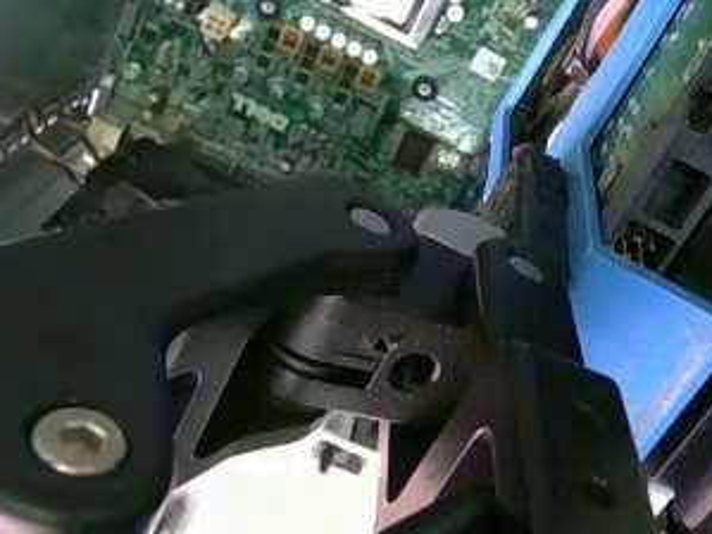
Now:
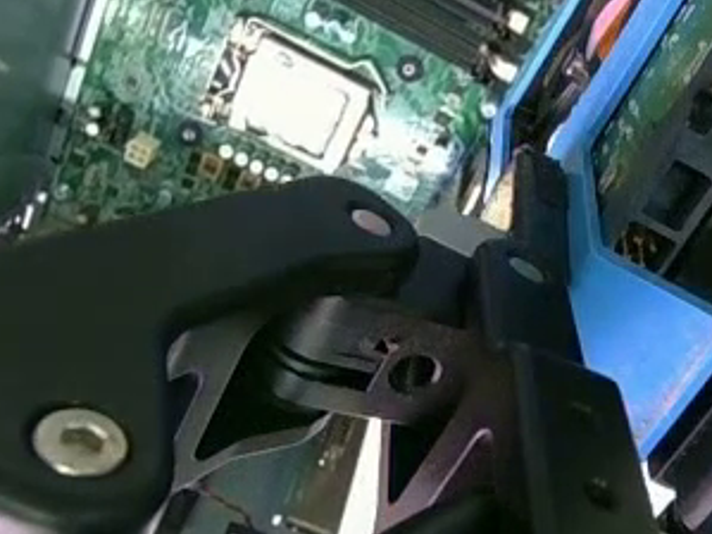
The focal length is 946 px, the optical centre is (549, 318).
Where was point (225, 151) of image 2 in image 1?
[305, 23]
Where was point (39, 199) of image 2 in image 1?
[105, 82]
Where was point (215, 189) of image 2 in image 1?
[292, 68]
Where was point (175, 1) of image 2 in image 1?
out of view
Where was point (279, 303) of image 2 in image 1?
on the gripper
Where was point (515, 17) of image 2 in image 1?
out of view
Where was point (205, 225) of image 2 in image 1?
on the gripper
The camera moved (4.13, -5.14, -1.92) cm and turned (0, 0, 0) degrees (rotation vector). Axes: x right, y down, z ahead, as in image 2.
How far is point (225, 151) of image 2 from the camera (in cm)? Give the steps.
In image 1: (305, 23)
Lens distortion: small
With the camera's turn undone = (305, 23) rotated by (0, 0, 0) degrees = (305, 23)
Disparity in y = 23 - 151 = -128 px
Pixels from centre = 23 - 318 = -295 px
Depth = (focal length · move down - pixels from centre · move ahead) / disparity = (946 · (-5.14) - (-295) · (-1.92)) / (-128) = (-4862.44 - 566.4) / (-128) = -5428.84 / (-128) = 42.4 cm
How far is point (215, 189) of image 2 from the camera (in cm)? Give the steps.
In image 1: (292, 68)
Lens distortion: small
With the camera's turn undone = (292, 68) rotated by (0, 0, 0) degrees = (292, 68)
Disparity in y = 68 - 189 = -121 px
Pixels from centre = 68 - 318 = -250 px
Depth = (focal length · move down - pixels from centre · move ahead) / disparity = (946 · (-5.14) - (-250) · (-1.92)) / (-121) = (-4862.44 - 480) / (-121) = -5342.44 / (-121) = 44.2 cm
